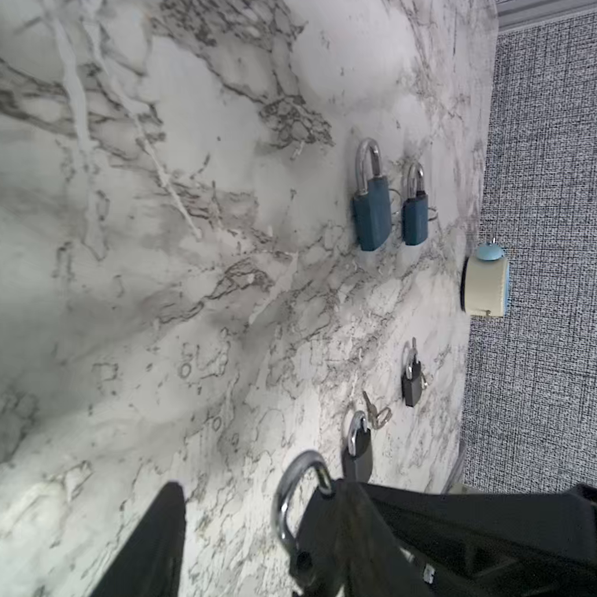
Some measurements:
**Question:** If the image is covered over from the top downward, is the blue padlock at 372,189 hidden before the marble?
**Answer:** yes

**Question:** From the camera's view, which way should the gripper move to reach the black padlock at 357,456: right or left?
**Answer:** right

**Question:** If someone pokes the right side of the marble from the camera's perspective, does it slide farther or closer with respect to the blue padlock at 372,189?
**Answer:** farther

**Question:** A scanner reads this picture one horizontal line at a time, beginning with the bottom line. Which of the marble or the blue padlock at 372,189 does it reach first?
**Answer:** the marble

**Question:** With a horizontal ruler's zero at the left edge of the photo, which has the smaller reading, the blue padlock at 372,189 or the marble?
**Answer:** the marble

